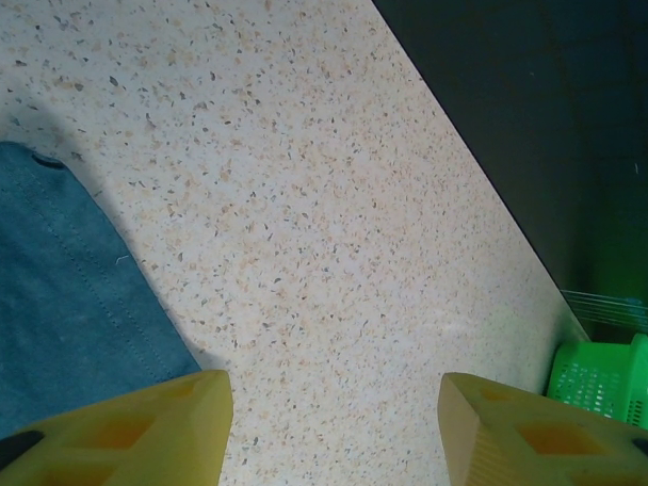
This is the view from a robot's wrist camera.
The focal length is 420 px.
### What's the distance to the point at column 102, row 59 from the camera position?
Relative to the camera, the point at column 102, row 59 sits at a depth of 160mm.

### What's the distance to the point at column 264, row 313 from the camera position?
Relative to the camera, the point at column 264, row 313 sits at a depth of 228mm.

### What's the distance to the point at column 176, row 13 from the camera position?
Relative to the camera, the point at column 176, row 13 sits at a depth of 177mm.

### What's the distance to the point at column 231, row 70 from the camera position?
Relative to the camera, the point at column 231, row 70 sits at a depth of 198mm.

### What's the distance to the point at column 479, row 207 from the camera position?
Relative to the camera, the point at column 479, row 207 sits at a depth of 382mm.

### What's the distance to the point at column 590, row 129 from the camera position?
Relative to the camera, the point at column 590, row 129 sits at a depth of 284mm.

